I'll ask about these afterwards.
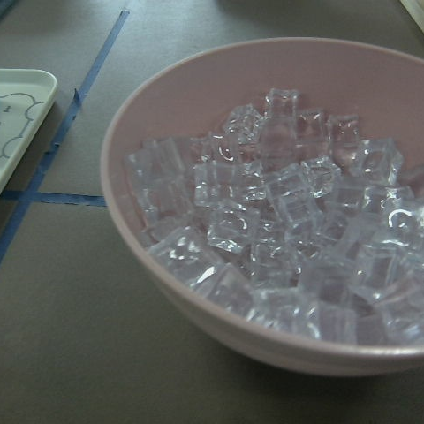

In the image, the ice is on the right.
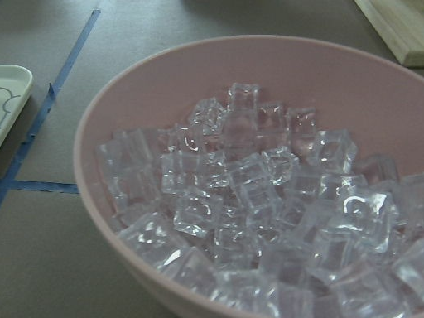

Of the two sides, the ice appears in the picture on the right.
